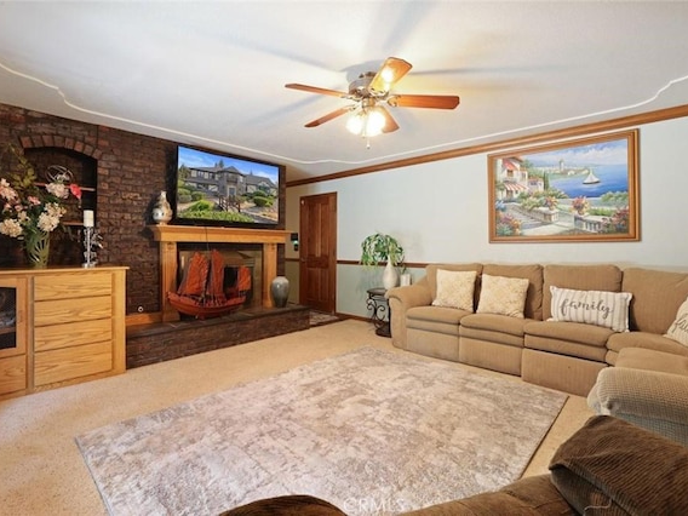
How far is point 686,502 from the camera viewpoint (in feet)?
1.94

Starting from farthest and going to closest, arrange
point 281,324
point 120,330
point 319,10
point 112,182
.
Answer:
point 281,324 → point 112,182 → point 120,330 → point 319,10

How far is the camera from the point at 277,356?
11.8 feet

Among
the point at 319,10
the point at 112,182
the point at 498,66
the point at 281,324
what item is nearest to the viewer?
the point at 319,10

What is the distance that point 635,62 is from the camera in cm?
237

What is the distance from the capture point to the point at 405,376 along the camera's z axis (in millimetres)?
3078

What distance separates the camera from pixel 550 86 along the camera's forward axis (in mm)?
2726

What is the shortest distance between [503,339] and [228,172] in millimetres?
3788

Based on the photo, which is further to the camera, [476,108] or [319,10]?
[476,108]

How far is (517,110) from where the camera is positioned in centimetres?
321

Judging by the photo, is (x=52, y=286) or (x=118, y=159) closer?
(x=52, y=286)

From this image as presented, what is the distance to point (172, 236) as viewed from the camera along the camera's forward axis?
3.89m

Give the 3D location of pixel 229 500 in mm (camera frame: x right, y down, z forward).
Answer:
(-524, 1107, 1531)

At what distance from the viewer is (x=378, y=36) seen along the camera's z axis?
2.04 meters

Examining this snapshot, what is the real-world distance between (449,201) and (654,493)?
4.21m

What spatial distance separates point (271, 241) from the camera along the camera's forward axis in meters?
4.98

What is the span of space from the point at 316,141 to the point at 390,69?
221cm

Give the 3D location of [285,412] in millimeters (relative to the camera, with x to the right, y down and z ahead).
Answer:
(-410, 1069, 2336)

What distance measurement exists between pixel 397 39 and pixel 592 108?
2232 mm

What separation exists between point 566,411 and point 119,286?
12.5 feet

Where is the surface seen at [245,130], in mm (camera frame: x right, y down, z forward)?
(-1091, -1405, 3697)

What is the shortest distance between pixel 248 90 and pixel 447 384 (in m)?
2.95

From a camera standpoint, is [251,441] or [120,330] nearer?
[251,441]
